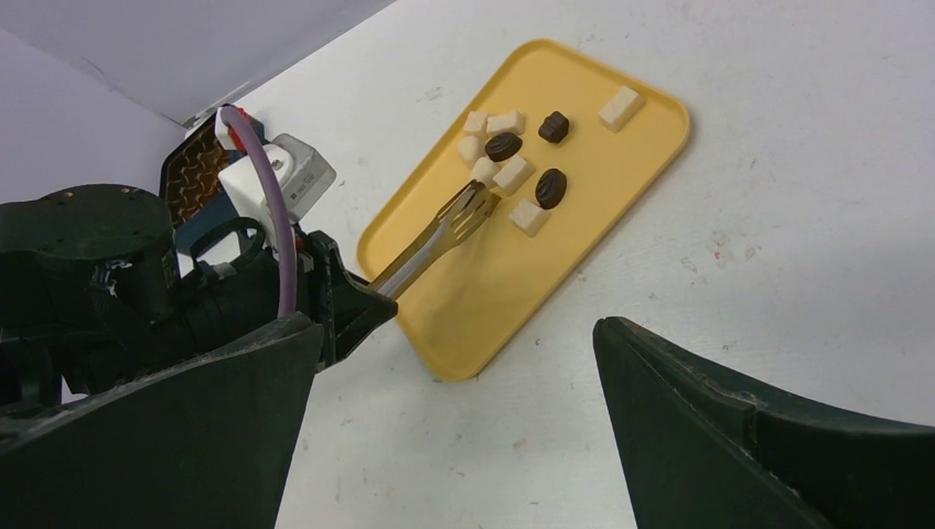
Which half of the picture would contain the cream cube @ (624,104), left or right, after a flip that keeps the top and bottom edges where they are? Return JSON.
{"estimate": "left"}
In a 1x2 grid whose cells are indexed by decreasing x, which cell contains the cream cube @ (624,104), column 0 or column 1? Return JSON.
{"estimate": "column 0"}
